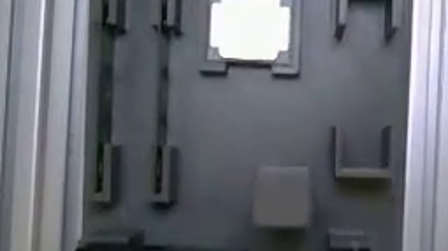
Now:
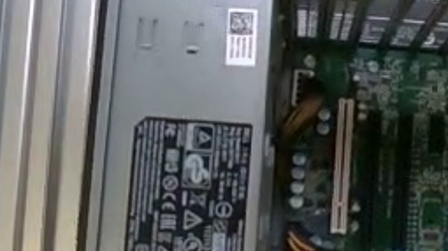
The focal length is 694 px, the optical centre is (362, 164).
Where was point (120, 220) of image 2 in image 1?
out of view
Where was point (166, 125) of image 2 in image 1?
out of view
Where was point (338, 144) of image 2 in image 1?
out of view
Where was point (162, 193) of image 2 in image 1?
out of view
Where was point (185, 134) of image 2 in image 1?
out of view
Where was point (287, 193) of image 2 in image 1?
out of view
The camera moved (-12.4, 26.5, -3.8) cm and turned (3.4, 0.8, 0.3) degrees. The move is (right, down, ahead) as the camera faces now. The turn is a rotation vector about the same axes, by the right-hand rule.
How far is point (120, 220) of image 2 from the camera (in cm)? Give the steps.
In image 1: out of view, so can't triangulate
Depth by eye ≈ 29.3 cm
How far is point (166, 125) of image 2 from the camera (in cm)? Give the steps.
In image 1: out of view, so can't triangulate
Depth by eye ≈ 29.8 cm
